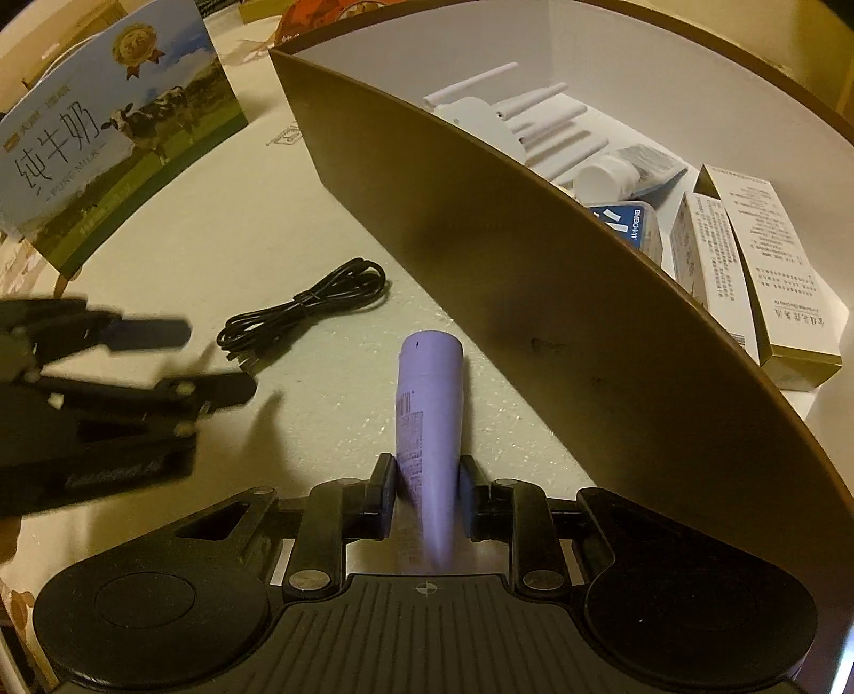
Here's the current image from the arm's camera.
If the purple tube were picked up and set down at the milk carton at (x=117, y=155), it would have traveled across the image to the left.
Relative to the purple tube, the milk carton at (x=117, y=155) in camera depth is farther.
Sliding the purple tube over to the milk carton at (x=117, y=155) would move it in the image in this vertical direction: up.
